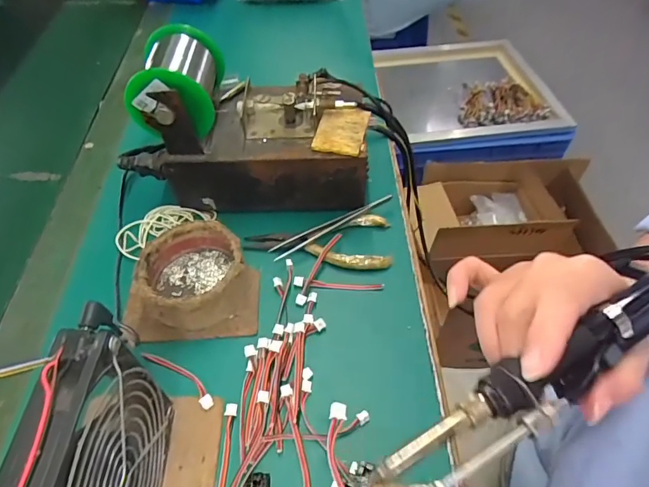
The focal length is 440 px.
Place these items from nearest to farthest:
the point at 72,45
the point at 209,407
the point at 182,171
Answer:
the point at 209,407
the point at 182,171
the point at 72,45

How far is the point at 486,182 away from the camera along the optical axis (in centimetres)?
103.4

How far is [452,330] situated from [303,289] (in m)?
0.633

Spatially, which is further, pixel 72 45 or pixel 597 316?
pixel 72 45

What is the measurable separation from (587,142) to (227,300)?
1.109 m

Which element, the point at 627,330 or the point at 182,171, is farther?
the point at 182,171

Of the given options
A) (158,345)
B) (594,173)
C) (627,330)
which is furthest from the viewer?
(594,173)

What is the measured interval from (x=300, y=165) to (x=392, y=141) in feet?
0.537

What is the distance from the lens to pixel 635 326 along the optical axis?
21.1 cm

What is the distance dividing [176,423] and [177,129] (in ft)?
0.738

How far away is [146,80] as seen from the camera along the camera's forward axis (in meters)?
0.343

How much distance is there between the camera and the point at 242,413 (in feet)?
1.036

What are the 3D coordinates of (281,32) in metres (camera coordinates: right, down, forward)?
(-0.079, -0.380, 0.796)

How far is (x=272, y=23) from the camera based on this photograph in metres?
0.767

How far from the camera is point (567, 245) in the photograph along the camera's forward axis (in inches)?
34.78

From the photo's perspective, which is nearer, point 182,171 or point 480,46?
point 182,171

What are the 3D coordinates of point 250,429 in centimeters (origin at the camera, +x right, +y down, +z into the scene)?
(-5.1, 12.8, 30.5)

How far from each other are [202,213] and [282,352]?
173 mm

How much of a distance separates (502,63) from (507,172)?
63.8 centimetres

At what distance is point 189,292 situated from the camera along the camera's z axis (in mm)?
374

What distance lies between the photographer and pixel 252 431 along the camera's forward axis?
0.996ft

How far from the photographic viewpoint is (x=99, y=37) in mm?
674

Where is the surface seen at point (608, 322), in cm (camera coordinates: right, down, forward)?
(13.4, 3.7, 21.1)
